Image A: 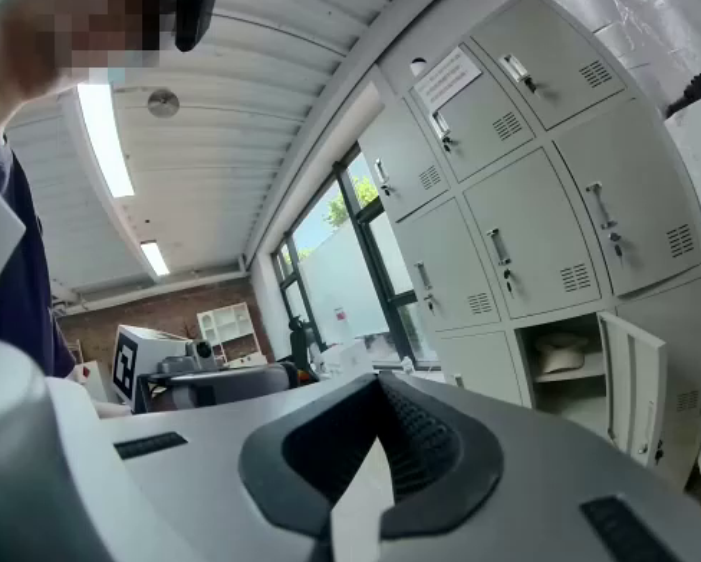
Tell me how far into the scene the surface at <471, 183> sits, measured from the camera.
The surface at <471, 183> sits about 53.6 centimeters away.
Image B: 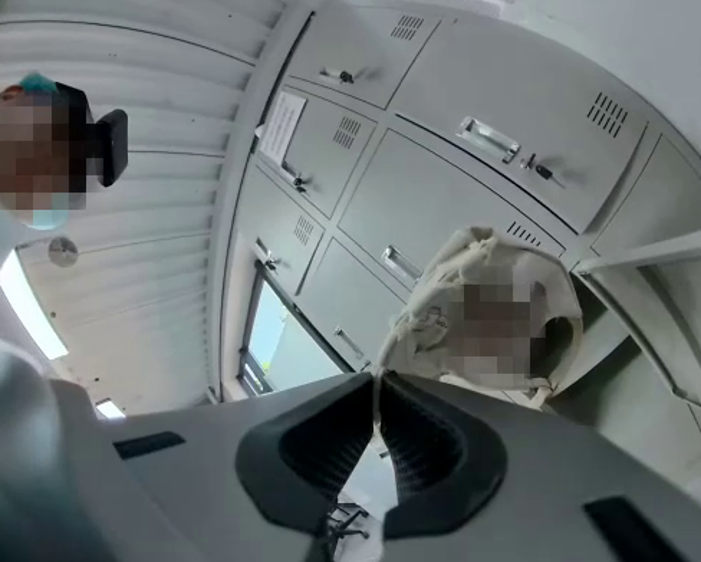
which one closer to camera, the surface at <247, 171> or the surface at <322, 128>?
The surface at <322, 128> is closer.
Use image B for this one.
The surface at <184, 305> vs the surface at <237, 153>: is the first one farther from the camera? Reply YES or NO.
YES
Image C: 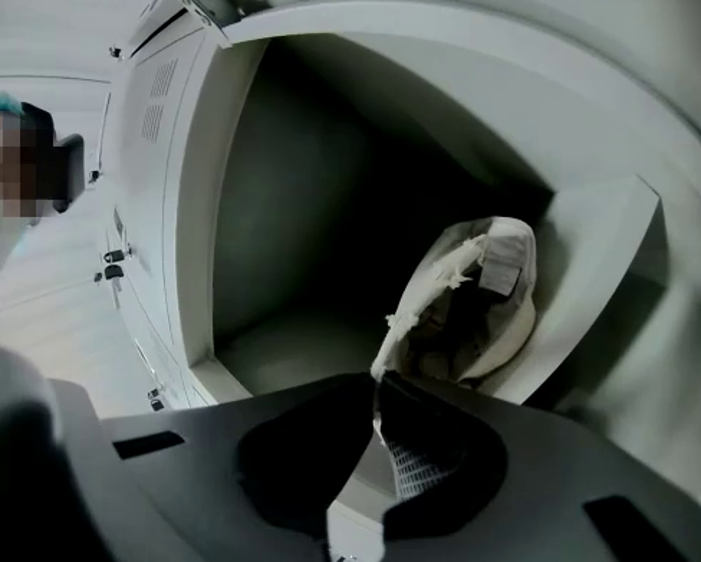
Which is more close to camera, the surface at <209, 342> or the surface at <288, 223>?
It looks like the surface at <209, 342> is nearer.
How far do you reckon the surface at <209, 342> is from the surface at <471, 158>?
About 29.3 centimeters.
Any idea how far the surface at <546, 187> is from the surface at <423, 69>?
roughly 13.9 centimeters
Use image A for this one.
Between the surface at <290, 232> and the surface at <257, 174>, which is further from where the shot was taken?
It's the surface at <290, 232>.
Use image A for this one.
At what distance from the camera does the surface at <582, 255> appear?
Roughly 34.6 centimeters from the viewpoint.
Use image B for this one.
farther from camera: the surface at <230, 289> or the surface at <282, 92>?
The surface at <230, 289> is farther.
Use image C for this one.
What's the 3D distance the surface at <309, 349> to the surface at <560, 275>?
I get 24.6 centimeters.
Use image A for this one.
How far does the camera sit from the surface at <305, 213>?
283.6 centimeters, roughly.
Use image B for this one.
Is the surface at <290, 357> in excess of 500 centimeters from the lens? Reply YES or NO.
NO
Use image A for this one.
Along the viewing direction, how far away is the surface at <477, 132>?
47.7 centimeters or so.
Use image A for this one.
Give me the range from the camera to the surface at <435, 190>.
It's roughly 63.4 centimeters from the lens.
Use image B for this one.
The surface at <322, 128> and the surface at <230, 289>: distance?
Somewhere around 204.9 centimeters.
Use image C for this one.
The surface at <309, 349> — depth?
Depth: 24.8 centimeters.
